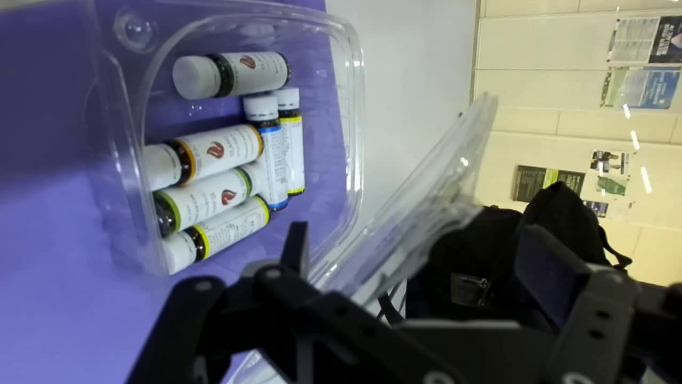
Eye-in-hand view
the lid at [195, 70] distance from viewpoint ... 19.8 centimetres
the bottle at [219, 75] physical width ... 2.3 centimetres
the lid at [195, 70] aperture needed ... 2.4 centimetres
the bottle at [219, 75] distance from viewpoint ... 20.8 centimetres
